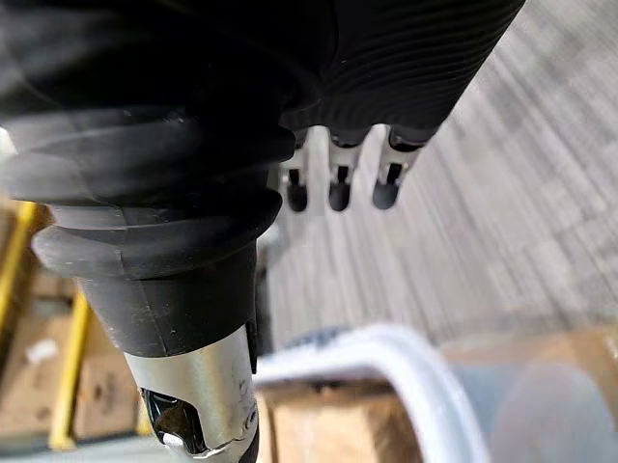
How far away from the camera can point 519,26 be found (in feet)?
1.882

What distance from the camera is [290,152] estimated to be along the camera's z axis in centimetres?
7.1

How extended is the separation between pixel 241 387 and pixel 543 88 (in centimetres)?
73.4

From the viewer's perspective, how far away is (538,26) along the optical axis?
1.781 feet

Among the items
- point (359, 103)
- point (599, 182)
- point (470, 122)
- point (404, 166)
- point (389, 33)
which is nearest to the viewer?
point (389, 33)

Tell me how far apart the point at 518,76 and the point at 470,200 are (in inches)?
10.10

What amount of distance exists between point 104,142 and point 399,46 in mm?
62

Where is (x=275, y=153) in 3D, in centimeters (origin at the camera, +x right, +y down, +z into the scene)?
(-0.6, -2.0, 6.4)

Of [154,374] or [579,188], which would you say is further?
[579,188]

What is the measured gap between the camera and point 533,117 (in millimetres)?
549

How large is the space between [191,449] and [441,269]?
0.744 metres

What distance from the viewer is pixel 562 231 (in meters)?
0.500

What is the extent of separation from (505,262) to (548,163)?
0.199 metres

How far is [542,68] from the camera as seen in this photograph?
0.538 meters

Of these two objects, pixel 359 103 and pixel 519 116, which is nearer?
pixel 359 103

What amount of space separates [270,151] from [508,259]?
670 mm

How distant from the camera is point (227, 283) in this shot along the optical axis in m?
0.067

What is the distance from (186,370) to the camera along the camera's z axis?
0.068 metres

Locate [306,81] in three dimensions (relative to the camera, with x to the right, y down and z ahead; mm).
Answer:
(1, -35, 62)

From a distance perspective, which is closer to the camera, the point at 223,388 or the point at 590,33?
the point at 223,388

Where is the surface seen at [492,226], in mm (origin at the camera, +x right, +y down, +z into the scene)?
(405, -36, 609)

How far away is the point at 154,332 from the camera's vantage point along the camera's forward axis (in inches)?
2.47

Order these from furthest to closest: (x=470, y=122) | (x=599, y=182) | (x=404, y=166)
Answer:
(x=470, y=122) > (x=599, y=182) > (x=404, y=166)
